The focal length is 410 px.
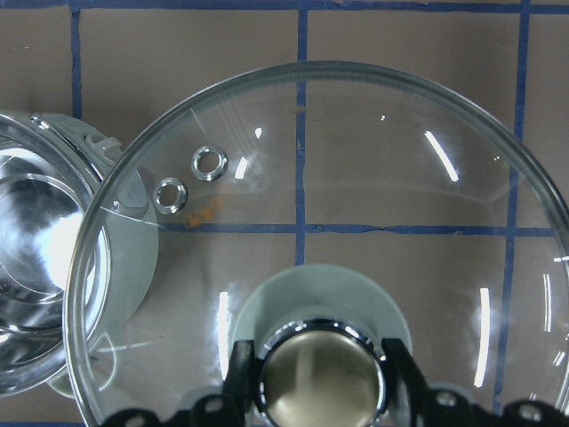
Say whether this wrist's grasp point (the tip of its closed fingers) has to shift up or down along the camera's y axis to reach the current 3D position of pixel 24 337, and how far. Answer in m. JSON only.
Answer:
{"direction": "down", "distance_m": 0.057}

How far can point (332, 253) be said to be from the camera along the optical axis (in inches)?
17.96

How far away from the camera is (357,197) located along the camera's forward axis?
45.1 cm

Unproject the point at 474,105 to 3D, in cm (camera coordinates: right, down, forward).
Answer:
(8.4, -4.8, 18.6)

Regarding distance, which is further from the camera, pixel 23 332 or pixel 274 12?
pixel 274 12

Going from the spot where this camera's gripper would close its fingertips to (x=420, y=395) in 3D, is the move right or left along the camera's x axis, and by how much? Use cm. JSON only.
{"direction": "right", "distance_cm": 2.6}

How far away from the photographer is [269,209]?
45.2 centimetres

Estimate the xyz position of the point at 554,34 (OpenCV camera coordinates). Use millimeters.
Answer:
(280, -187, 432)

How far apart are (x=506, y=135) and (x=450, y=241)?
28.6 cm

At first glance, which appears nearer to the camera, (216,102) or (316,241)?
(216,102)

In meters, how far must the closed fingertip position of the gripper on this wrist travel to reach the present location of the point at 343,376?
0.027

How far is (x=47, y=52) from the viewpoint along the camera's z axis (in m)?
0.435

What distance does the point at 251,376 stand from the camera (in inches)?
5.59

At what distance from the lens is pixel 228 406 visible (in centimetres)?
11.0

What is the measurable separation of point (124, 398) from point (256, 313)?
0.283m

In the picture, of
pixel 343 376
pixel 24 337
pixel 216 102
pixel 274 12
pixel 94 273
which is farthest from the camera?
pixel 274 12

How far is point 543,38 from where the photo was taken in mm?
432

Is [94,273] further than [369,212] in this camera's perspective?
No

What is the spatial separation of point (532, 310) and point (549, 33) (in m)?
0.301

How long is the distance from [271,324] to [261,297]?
1.1cm

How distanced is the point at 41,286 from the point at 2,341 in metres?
0.062

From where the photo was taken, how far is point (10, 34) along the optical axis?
433 millimetres

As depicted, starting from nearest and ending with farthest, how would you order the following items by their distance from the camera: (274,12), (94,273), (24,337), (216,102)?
1. (216,102)
2. (94,273)
3. (24,337)
4. (274,12)

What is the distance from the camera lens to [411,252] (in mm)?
455

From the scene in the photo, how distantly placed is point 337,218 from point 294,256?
64mm

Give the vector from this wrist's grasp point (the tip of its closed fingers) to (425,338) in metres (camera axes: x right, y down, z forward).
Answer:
(0.143, 0.085, 0.305)

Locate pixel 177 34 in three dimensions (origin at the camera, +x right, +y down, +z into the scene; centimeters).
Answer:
(-11.9, -18.6, 43.4)
